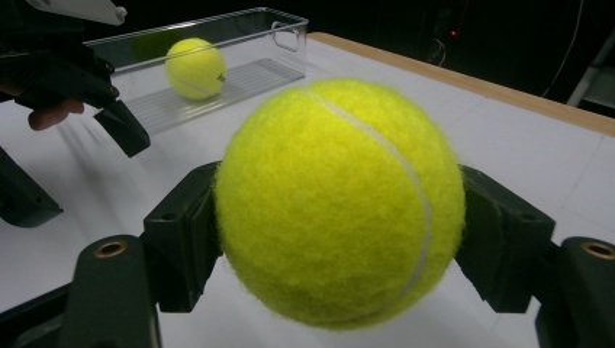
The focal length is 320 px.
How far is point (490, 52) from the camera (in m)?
1.479
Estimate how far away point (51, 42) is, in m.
0.196
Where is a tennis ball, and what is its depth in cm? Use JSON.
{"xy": [195, 67], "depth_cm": 31.2}
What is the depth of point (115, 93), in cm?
23.2
